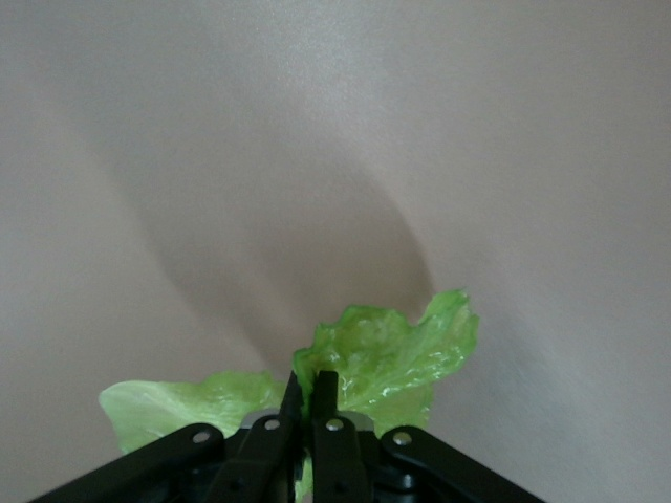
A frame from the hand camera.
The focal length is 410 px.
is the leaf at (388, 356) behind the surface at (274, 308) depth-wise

No

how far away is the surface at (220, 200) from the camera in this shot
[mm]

237 millimeters

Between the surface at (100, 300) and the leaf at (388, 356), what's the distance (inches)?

7.5 inches

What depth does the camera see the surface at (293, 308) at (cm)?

24.5 centimeters

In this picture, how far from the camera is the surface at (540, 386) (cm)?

24.1 centimeters

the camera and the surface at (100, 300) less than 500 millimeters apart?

Yes

